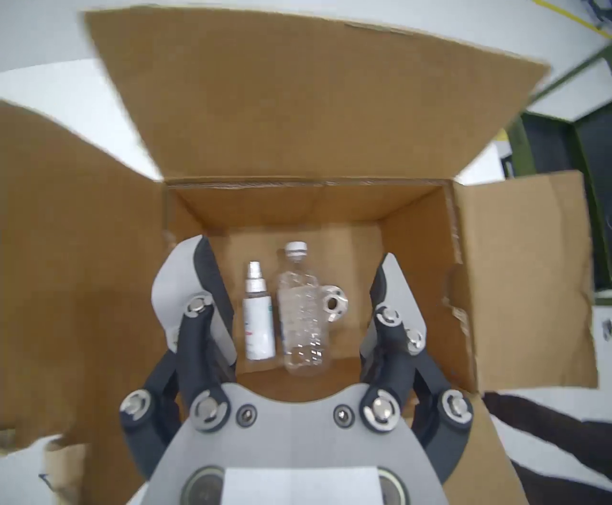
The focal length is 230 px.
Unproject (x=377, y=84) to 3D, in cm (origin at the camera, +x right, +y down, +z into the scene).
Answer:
(4.7, -10.1, 13.1)

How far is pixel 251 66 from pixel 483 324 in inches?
11.89

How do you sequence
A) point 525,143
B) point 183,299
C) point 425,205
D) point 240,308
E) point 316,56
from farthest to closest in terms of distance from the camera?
1. point 525,143
2. point 240,308
3. point 425,205
4. point 316,56
5. point 183,299

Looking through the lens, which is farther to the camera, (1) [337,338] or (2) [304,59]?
(1) [337,338]

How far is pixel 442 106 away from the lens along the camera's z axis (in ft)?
0.490

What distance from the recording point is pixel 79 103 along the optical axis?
343 mm

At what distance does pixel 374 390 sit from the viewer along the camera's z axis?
6.1cm

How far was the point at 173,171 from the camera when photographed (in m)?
0.189

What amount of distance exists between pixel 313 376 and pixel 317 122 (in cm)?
29.6

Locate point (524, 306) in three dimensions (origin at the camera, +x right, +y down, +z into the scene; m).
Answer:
(0.247, 0.056, 0.234)

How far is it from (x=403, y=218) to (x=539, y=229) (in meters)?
0.153

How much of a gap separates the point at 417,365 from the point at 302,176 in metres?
0.179

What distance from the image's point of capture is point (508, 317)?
0.760 ft

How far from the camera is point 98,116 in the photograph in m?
0.346

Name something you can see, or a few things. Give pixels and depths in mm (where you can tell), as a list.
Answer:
- clear plastic bottle (301, 321)
- small metal flange (333, 301): 355 mm
- white spray bottle (257, 315): 308 mm

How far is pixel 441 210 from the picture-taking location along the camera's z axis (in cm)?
26.2

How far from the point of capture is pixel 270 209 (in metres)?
0.289

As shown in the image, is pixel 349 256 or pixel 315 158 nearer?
pixel 315 158
